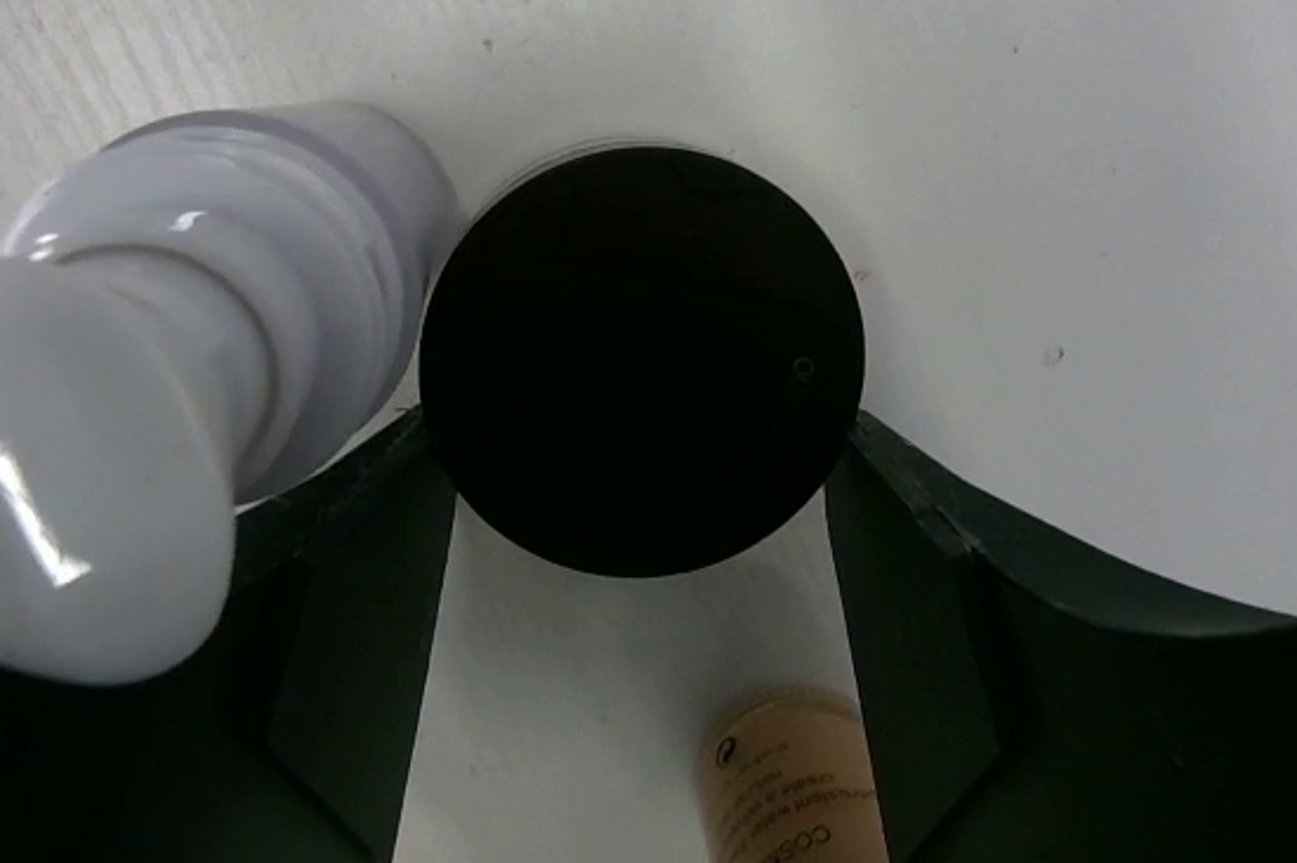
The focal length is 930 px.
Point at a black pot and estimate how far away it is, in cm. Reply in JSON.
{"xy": [642, 359], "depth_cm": 12.5}
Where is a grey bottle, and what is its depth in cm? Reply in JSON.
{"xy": [152, 371], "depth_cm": 5.3}
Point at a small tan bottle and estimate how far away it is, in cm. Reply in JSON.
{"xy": [788, 784], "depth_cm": 15.0}
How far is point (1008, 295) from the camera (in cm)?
15.9
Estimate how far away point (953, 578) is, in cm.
8.5
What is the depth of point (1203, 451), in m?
0.17
